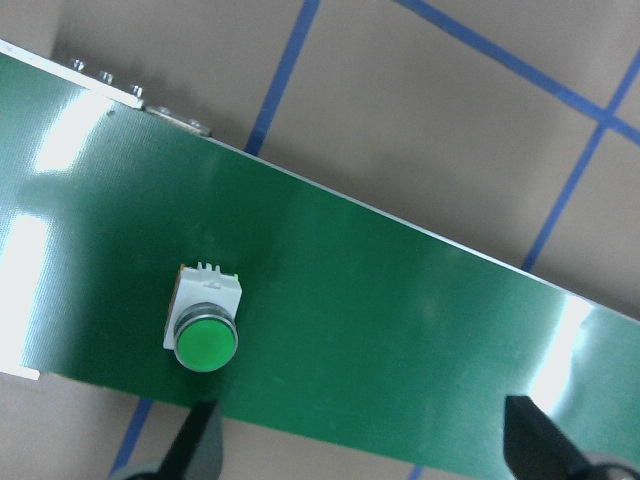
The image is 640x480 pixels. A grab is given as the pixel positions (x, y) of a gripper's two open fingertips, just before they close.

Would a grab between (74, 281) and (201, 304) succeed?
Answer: No

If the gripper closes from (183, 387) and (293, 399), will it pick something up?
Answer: No

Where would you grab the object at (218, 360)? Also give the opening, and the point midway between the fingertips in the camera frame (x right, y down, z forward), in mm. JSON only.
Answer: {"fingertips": [[151, 300], [258, 320]], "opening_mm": 58, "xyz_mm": [-65, 40, 253]}

